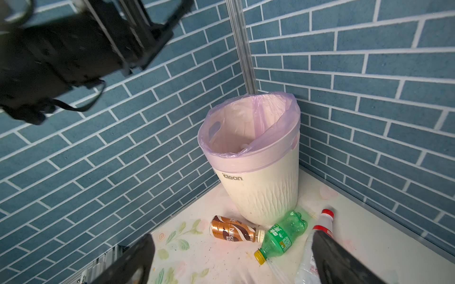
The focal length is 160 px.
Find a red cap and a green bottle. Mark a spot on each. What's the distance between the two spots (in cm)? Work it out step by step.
Red cap: pixel (326, 211), depth ≈ 45.7 cm
Green bottle: pixel (283, 233), depth ≈ 41.8 cm
Offset in the image plane ≈ 14.0 cm
Depth offset = 45.7 − 41.8 = 3.9 cm
Distance = √(offset in the image plane² + depth offset²) = √(14.0² + 3.9²) = 14.5 cm
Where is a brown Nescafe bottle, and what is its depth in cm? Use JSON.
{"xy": [228, 229], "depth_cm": 47.5}
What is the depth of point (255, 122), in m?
0.531
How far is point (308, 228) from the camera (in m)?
0.465
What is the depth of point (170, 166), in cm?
60.5
